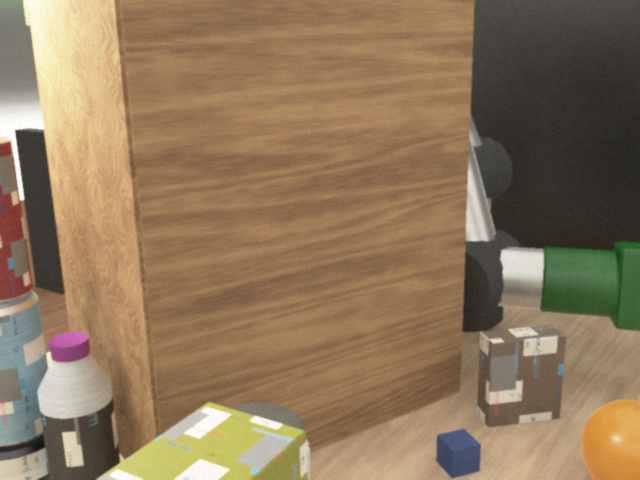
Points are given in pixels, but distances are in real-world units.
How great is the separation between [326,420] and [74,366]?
225 mm

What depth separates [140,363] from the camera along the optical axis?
21.53 inches

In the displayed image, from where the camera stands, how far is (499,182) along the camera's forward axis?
2.863 ft

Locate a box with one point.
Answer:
(520, 375)

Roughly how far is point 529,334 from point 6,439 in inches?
18.52

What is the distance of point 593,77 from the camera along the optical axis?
3.457 feet

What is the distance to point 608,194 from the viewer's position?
1.081m

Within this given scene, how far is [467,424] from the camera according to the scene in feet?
2.230

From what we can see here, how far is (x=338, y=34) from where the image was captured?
1.833ft

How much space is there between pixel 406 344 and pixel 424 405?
0.078 metres

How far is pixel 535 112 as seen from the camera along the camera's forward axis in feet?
3.661

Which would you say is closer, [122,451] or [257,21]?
[257,21]

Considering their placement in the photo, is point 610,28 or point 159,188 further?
point 610,28

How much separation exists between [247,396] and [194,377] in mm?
55

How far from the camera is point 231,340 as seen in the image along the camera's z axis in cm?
56.3

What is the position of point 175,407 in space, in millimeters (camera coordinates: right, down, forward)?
(-112, 129, 547)

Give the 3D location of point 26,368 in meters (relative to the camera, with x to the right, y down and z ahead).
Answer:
(-0.242, 0.106, 0.584)

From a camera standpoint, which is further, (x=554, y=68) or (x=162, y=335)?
(x=554, y=68)
